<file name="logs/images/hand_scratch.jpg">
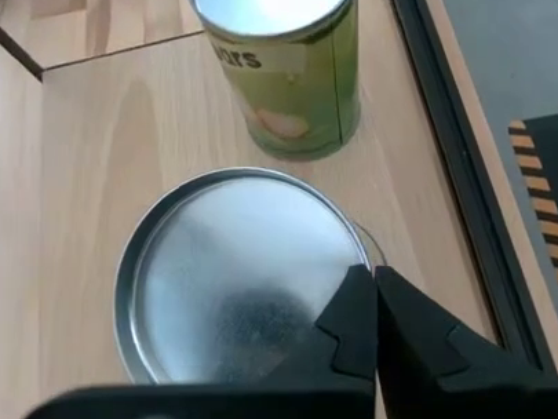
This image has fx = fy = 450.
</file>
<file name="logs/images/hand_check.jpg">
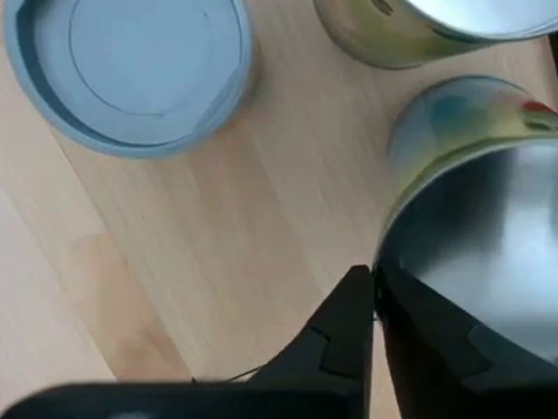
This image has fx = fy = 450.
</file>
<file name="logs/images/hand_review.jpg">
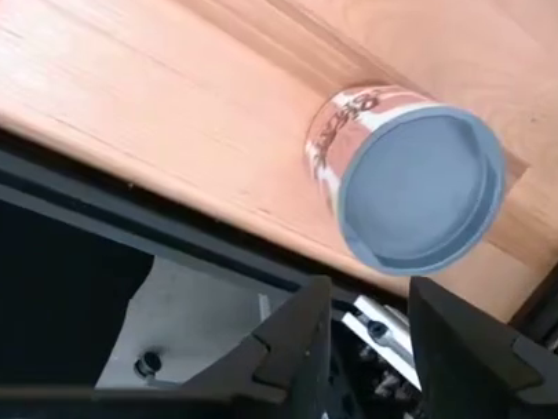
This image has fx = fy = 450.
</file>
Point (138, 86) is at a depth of 0.178 m.
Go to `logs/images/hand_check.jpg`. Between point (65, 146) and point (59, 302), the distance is 0.085 m.
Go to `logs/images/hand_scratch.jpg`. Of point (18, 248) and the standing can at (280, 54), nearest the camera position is the standing can at (280, 54).
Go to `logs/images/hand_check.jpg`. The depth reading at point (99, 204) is 0.242 m.
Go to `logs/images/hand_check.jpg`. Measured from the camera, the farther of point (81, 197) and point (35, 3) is point (81, 197).
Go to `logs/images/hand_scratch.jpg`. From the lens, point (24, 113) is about 0.358 m away.
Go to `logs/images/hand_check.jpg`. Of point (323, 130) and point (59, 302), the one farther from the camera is point (59, 302).
